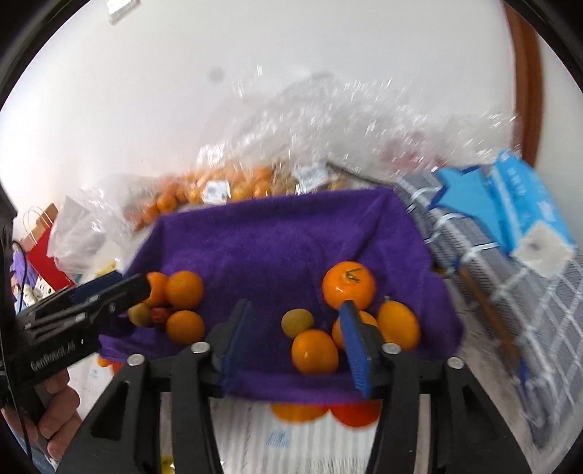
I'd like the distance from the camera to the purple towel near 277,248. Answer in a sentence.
The camera sees the purple towel near 277,248 at a depth of 249 mm.
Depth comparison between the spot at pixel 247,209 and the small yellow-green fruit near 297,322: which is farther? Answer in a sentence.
When the spot at pixel 247,209 and the small yellow-green fruit near 297,322 are compared by camera distance, the farther is the spot at pixel 247,209.
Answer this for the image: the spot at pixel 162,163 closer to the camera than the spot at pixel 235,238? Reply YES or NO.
NO
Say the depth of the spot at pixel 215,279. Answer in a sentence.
From the viewpoint of this photo, the spot at pixel 215,279 is 233 mm away.
